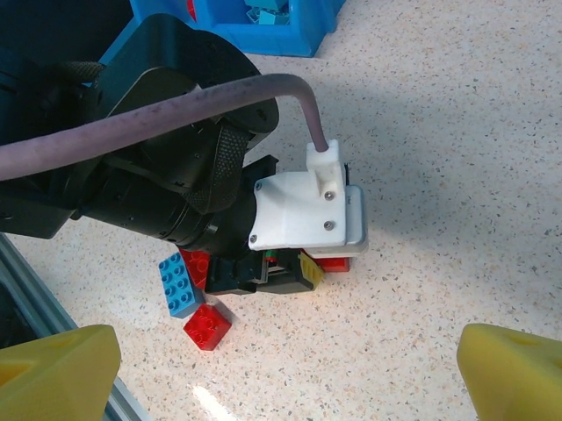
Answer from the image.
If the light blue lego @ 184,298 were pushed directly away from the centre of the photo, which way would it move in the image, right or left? Left.
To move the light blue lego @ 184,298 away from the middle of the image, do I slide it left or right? Left.
